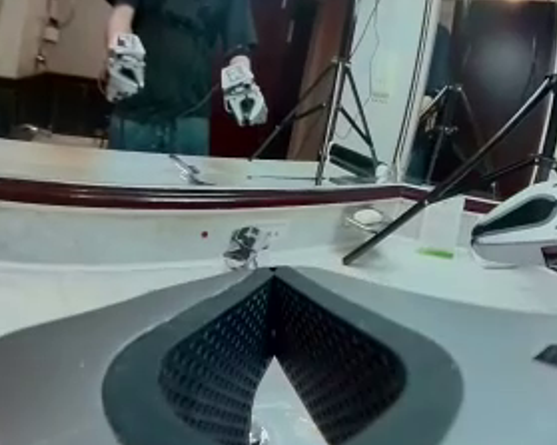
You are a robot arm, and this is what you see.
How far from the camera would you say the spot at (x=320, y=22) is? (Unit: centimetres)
approx. 178.9 centimetres

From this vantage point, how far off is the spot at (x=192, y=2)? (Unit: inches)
approx. 31.4 inches

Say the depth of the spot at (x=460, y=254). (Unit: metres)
approx. 0.704 metres

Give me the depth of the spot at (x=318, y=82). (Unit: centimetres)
approx. 86.0 centimetres

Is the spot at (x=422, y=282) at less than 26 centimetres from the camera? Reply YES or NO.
NO

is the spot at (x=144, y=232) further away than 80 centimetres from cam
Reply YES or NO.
NO

